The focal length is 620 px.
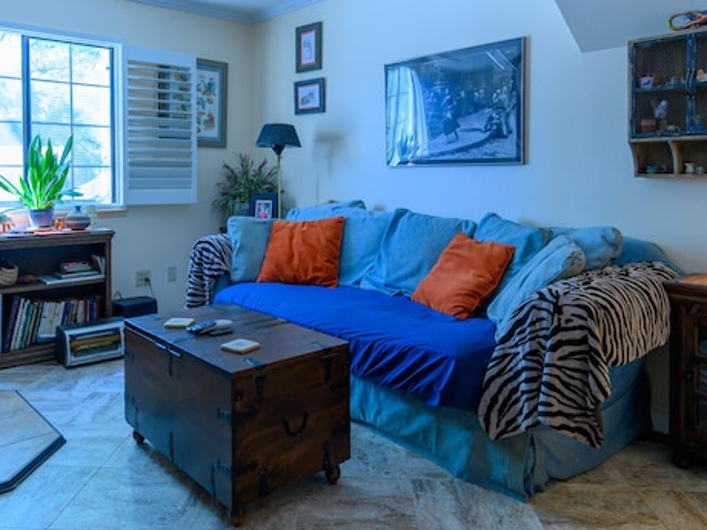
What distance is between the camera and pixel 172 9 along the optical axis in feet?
14.2

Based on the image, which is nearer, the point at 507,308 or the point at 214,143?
the point at 507,308

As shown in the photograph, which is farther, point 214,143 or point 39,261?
point 214,143

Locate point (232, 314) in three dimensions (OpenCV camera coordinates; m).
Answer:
(-0.52, 0.21, 2.64)

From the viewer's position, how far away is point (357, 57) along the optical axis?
4.01 meters

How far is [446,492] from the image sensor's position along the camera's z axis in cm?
224

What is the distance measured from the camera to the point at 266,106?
15.6 feet

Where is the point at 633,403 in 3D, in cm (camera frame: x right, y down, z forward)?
(118, 59, 270)

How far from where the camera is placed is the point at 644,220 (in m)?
2.83

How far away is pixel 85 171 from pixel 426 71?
2.35 m

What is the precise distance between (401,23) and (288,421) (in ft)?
8.63

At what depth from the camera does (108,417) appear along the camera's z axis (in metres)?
2.83

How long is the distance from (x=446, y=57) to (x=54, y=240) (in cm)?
249

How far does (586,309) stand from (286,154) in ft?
9.89

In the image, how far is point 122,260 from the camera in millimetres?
4216

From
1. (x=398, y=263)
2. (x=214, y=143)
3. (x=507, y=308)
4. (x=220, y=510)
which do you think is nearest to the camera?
(x=220, y=510)

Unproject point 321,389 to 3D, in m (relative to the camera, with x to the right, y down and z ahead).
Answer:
(-0.11, 0.43, 2.15)

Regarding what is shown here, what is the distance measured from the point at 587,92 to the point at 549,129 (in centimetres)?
24

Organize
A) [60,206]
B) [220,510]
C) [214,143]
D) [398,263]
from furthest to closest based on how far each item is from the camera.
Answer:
[214,143], [60,206], [398,263], [220,510]

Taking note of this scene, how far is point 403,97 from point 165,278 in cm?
215

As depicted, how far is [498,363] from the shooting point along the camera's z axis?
2200mm

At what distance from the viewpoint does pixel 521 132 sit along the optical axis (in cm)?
318

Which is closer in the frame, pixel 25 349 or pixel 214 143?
pixel 25 349
